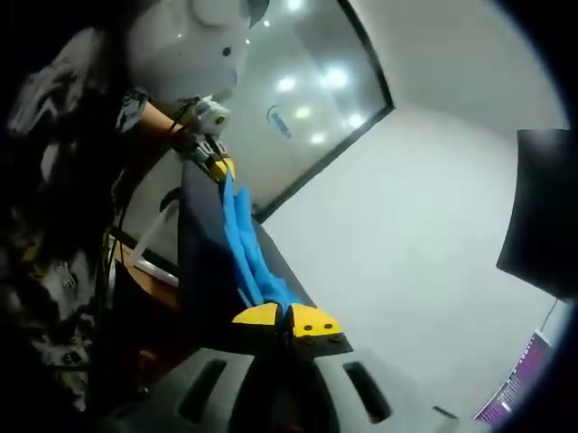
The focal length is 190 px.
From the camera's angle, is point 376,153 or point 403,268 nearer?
point 403,268

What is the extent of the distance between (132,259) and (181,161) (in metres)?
0.682

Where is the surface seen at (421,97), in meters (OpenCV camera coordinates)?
(1.091, -0.972, 1.049)

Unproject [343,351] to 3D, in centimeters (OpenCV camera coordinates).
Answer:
(2.2, 5.5, 6.1)

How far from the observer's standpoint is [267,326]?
0.259 ft

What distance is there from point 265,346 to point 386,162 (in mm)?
1265

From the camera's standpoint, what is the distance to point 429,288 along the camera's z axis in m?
0.598

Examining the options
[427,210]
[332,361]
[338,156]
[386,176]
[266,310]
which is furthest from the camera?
[338,156]

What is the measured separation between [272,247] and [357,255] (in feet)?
1.489

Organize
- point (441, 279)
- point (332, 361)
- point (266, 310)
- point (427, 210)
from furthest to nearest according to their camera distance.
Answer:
1. point (427, 210)
2. point (441, 279)
3. point (266, 310)
4. point (332, 361)

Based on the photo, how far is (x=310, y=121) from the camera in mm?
1151

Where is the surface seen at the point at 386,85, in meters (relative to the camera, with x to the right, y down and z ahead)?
(0.851, -1.132, 1.193)

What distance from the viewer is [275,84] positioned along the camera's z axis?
920mm

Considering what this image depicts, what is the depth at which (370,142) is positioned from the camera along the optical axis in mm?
1255

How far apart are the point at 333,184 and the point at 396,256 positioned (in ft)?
2.075

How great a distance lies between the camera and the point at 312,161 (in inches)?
52.50

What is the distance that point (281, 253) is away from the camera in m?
1.123

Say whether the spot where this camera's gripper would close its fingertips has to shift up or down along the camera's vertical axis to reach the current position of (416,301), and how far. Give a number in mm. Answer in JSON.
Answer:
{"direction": "down", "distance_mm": 304}

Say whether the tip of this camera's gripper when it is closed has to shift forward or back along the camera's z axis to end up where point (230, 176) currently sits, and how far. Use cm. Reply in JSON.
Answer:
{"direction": "forward", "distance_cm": 22.5}

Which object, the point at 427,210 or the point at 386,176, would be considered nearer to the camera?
the point at 427,210

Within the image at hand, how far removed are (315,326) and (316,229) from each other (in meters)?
1.020

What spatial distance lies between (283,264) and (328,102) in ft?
3.566

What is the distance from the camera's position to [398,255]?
757 mm

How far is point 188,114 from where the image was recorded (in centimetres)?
32.3

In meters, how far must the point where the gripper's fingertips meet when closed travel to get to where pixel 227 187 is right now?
0.251

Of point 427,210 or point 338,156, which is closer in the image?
point 427,210

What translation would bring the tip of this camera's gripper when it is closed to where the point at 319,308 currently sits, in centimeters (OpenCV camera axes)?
(13.4, 38.3, 69.3)
